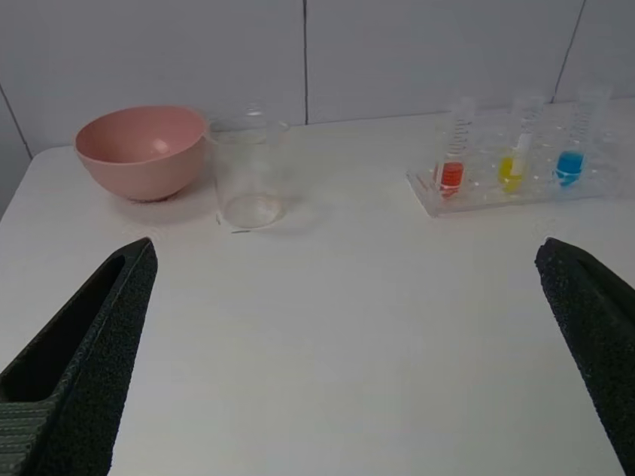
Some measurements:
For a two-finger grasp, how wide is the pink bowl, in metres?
0.138
